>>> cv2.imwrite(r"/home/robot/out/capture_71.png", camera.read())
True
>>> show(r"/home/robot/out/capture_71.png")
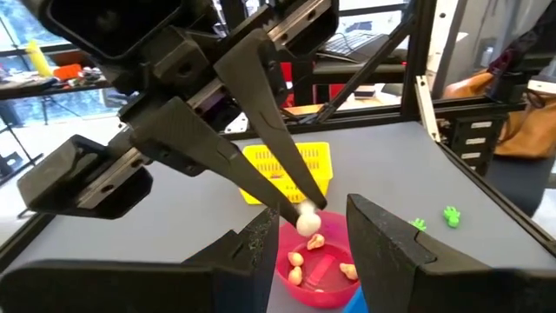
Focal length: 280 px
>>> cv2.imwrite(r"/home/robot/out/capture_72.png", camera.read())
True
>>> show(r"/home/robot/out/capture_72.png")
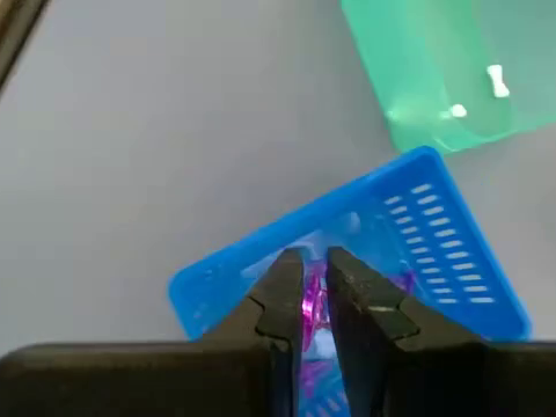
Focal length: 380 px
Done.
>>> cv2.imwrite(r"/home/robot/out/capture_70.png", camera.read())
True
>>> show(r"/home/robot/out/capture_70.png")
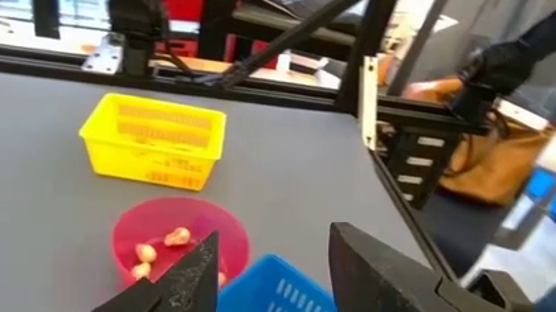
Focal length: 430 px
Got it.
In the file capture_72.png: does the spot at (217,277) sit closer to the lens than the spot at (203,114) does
yes

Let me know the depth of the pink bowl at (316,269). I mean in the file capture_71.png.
The depth is 13.9 inches.

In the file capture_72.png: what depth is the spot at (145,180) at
Estimated at 8.6 inches.

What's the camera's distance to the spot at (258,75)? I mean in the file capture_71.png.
Estimated at 5.0 inches.

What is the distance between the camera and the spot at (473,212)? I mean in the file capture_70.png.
It's 48.2 inches away.

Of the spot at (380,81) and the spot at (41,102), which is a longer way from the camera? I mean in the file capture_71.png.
It's the spot at (41,102).

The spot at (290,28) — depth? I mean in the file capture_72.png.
Depth: 10.1 inches.

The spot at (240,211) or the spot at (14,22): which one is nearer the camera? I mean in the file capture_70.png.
I'd say the spot at (240,211).

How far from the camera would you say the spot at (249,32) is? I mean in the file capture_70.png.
It's about 41.3 inches away.

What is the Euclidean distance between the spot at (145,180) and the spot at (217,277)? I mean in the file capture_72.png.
Roughly 2.9 inches.

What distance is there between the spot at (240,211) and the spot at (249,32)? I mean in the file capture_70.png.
It's about 26.1 inches.

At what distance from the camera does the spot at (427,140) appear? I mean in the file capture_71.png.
Depth: 23.7 inches.

